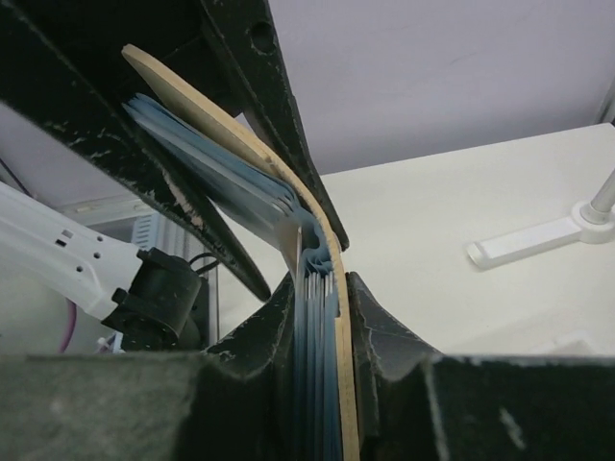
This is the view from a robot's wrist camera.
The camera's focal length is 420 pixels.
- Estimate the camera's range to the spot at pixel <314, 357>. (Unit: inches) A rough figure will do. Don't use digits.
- Three inches
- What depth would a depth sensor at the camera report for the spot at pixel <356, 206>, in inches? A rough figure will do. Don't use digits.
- Twenty-five inches
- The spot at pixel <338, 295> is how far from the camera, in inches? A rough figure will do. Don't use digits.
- Four inches
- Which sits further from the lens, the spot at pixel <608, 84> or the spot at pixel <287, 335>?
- The spot at pixel <608, 84>
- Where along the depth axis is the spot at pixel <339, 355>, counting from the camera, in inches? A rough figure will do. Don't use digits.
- Three inches
